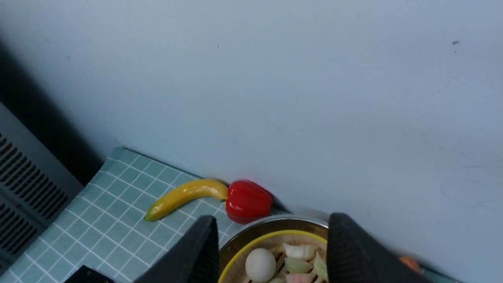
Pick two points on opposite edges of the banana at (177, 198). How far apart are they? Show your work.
Real size ≈ 16.0 cm
Endpoints: (150, 207), (225, 185)
Apparent size = √((225 − 150)² + (207 − 185)²) = 78 px
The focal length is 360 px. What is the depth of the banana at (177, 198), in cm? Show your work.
Distance from the camera = focal length × real size ÷ apparent size = 360 × 16.0 ÷ 78 = 73.8 cm
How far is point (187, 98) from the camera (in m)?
0.536
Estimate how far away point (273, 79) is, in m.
0.402
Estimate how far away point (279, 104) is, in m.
0.431
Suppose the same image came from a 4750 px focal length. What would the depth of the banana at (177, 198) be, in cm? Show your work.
Distance from the camera = focal length × real size ÷ apparent size = 4750 × 16.0 ÷ 78 = 974.4 cm
